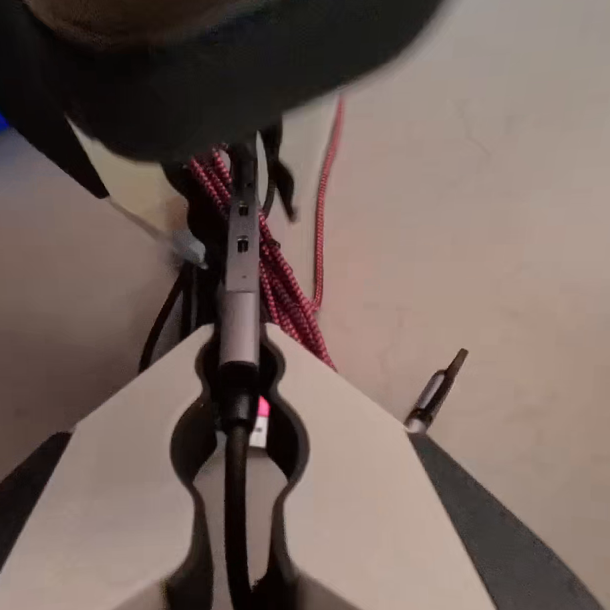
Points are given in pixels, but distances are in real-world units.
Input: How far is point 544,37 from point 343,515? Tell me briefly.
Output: Roughly 40 cm.
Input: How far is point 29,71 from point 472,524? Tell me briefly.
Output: Roughly 12 cm.
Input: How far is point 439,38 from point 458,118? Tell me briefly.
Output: Roughly 8 cm.
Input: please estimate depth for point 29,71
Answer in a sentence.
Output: Its depth is about 11 cm.
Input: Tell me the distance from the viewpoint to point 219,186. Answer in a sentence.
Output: Point 219,186 sits about 18 cm away.
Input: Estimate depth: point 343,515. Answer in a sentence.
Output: The camera is 8 cm from point 343,515.
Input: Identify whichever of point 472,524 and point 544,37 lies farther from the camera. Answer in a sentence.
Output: Point 544,37 is further.
